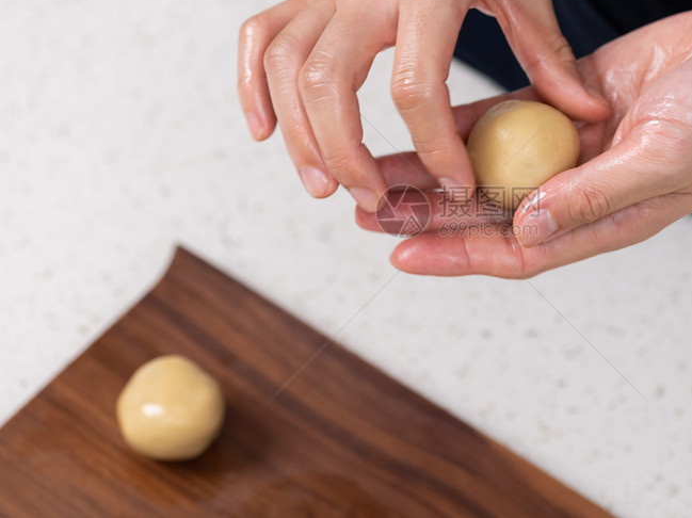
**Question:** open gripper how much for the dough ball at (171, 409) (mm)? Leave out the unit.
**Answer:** 40

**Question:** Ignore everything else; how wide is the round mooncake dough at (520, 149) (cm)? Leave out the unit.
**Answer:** 4.0

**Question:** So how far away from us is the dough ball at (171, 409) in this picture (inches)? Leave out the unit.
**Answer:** 17.9

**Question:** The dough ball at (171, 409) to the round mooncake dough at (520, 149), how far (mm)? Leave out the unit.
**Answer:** 158

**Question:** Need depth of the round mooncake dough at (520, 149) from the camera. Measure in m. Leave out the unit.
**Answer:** 0.454

